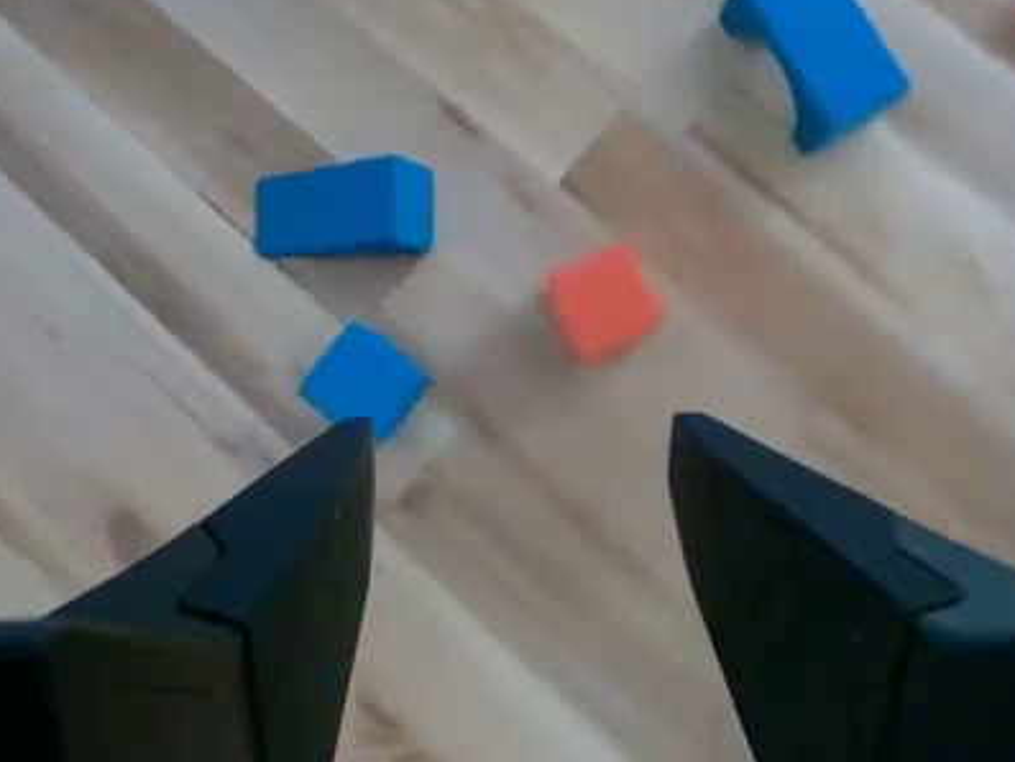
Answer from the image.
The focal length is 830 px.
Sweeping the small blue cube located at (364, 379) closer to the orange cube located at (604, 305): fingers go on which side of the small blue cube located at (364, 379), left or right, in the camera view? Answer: Left
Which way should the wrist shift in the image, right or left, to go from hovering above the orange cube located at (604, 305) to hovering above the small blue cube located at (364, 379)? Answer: Left
